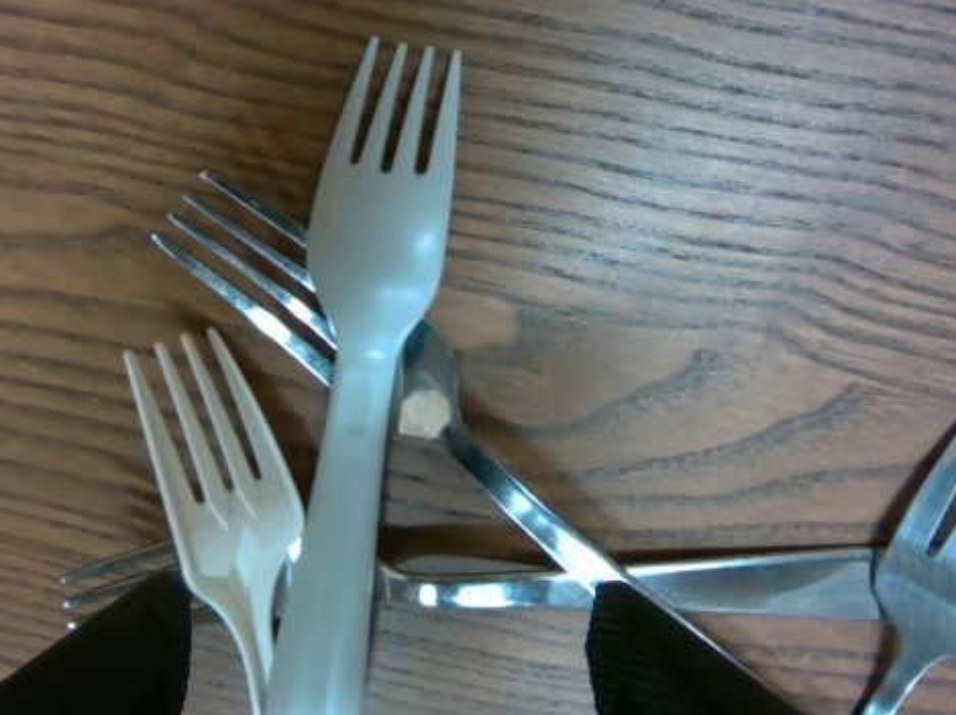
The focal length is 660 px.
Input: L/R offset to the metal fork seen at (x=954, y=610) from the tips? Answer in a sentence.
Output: The left/right gap between the gripper fingers and the metal fork seen at (x=954, y=610) measures 12.2 cm right.
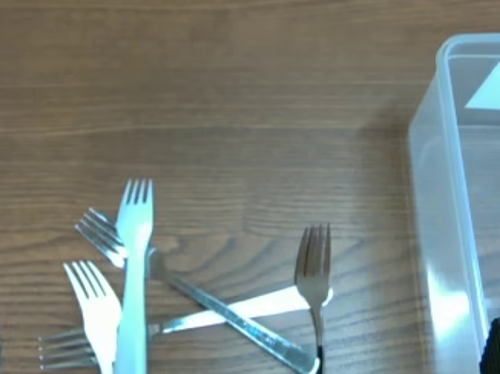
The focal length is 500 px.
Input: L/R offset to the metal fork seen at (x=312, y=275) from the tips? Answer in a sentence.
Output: The left/right gap between the gripper fingers and the metal fork seen at (x=312, y=275) measures 4.8 cm right.
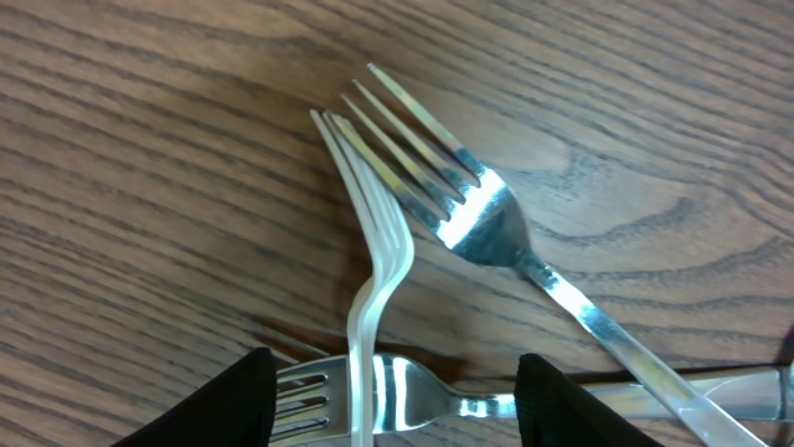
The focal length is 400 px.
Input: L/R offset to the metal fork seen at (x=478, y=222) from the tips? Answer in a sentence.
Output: The left/right gap between the gripper fingers and the metal fork seen at (x=478, y=222) measures 2.5 cm right.
